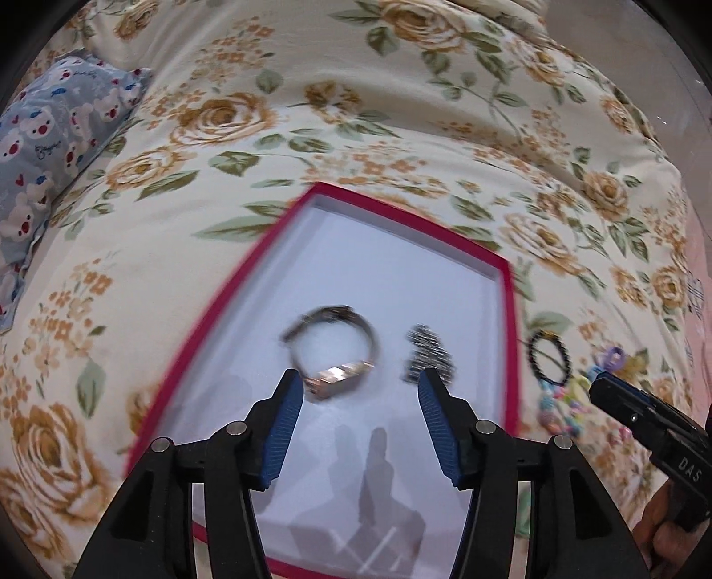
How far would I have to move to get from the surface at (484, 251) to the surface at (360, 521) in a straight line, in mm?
256 mm
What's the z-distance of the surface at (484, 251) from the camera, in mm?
255 mm
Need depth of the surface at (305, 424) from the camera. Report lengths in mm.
155 mm
